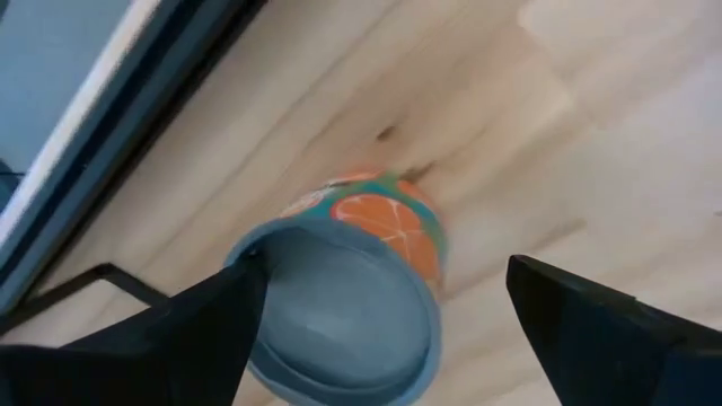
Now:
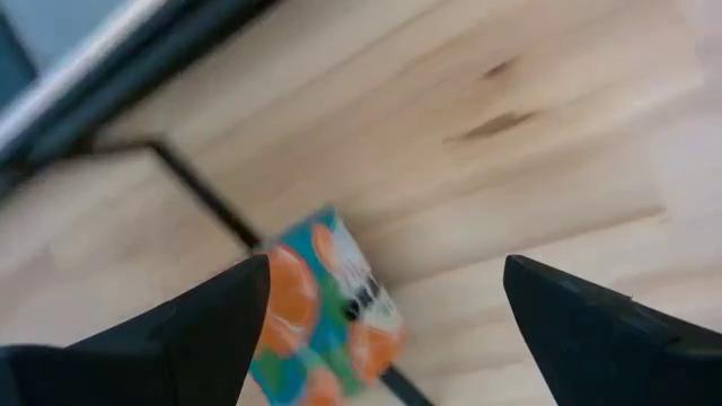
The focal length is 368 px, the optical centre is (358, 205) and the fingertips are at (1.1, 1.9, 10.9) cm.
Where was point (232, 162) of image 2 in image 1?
[177, 271]
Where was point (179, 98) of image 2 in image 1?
[112, 226]
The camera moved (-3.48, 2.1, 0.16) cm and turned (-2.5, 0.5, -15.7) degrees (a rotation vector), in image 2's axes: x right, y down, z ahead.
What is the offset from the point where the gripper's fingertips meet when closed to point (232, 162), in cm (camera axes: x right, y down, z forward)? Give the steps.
In image 1: (177, 271)
Lens distortion: small
Without the rotation = (177, 271) rotated by (2.5, -0.5, 15.7) degrees = (165, 203)
Parallax in x = 165 - 232 = -67 px
Pixels from centre = 165 - 358 = -193 px
Depth = (focal length * move right - pixels from centre * move ahead) / parallax = (368 * (-3.48) - (-193) * 0.16) / (-67) = (-1280.64 - (-30.88)) / (-67) = -1249.76 / (-67) = 18.7 cm
Right of the camera = (x - centre x) * depth / focal length = (232 - 358) * 18.7 / 368 = -6.4 cm
Down from the camera = (y - centre y) * depth / focal length = (162 - 205) * 18.7 / 368 = -2.2 cm
Offset = (right, down, depth) - fingertips = (-6.4, -2.2, 18.7) - (1.1, 1.9, 10.9) = (-7.5, -4.1, 7.8) cm
Is that point where the fingertips would close? no
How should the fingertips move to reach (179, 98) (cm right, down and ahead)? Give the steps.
In image 1: (112, 226)
Lens distortion: small
Without the rotation = (112, 226) rotated by (2.5, -0.5, 15.7) degrees = (112, 142)
Parallax in x = 112 - 179 = -67 px
Pixels from centre = 112 - 358 = -246 px
Depth = (focal length * move right - pixels from centre * move ahead) / parallax = (368 * (-3.48) - (-246) * 0.16) / (-67) = (-1280.64 - (-39.36)) / (-67) = -1241.28 / (-67) = 18.5 cm
Right of the camera = (x - centre x) * depth / focal length = (179 - 358) * 18.5 / 368 = -9.0 cm
Down from the camera = (y - centre y) * depth / focal length = (98 - 205) * 18.5 / 368 = -5.4 cm
Offset = (right, down, depth) - fingertips = (-9.0, -5.4, 18.5) - (1.1, 1.9, 10.9) = (-10.1, -7.3, 7.6) cm
Is that point where the fingertips would close? no
